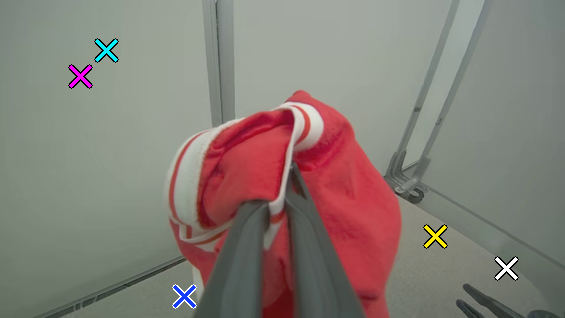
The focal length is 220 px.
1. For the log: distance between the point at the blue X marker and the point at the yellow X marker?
That's roughly 60.8 cm.
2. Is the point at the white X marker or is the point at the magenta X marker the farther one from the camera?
The point at the white X marker lies farther out.
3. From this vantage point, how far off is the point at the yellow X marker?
The point at the yellow X marker sits about 55.6 cm away.
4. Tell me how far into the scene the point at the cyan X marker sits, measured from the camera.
It's 31.1 cm away.
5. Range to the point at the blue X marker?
40.1 cm.
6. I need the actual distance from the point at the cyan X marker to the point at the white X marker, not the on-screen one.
The distance is about 91.3 cm.
